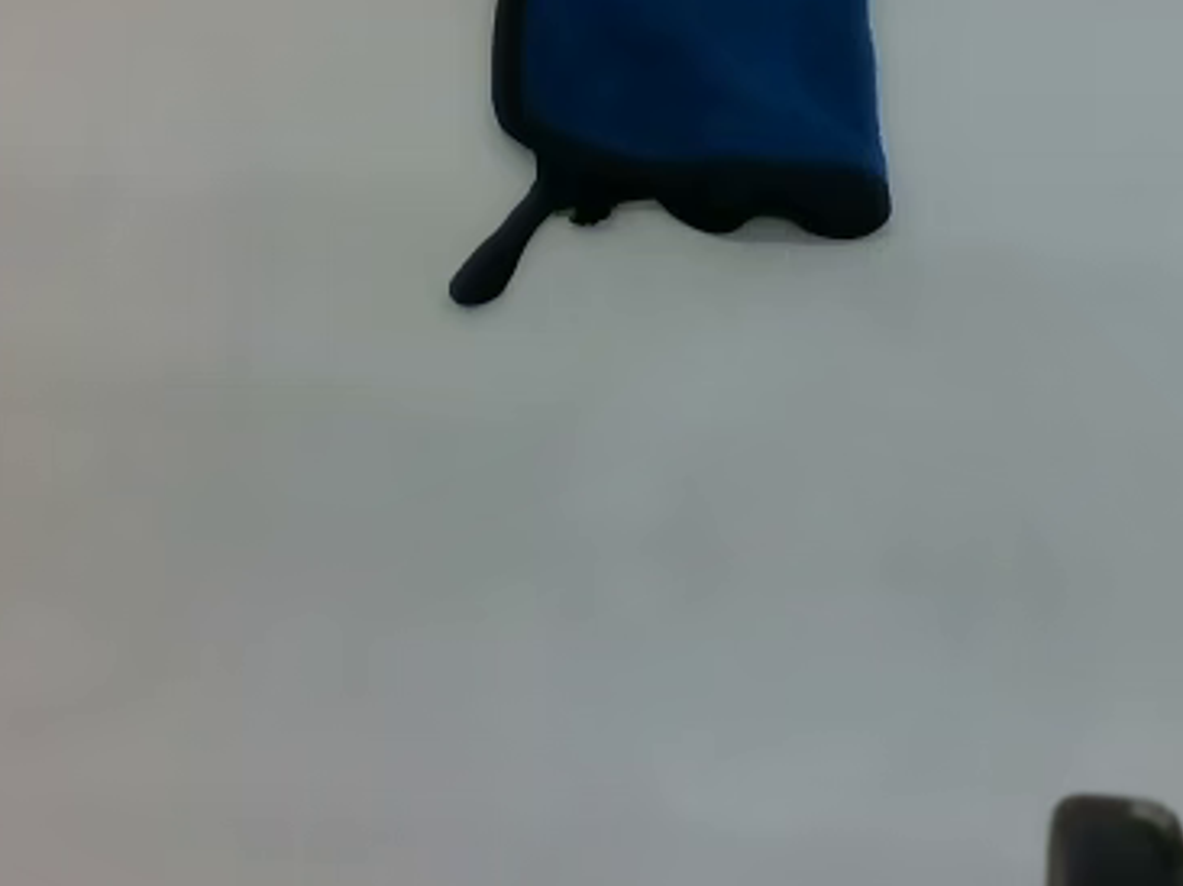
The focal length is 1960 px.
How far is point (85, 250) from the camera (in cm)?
54.7
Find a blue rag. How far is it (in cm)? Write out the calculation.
Position in the image: (680, 50)
Edge pixels: (497, 94), (875, 108)
Apparent size = √((875 - 497)² + (108 - 94)²) = 378 px
Actual size ≈ 11.0 cm
Depth = focal length × actual size / apparent size = 1960 × 11.0 / 378 = 57.0 cm
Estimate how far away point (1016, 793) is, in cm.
49.0
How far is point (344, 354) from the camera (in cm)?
53.6
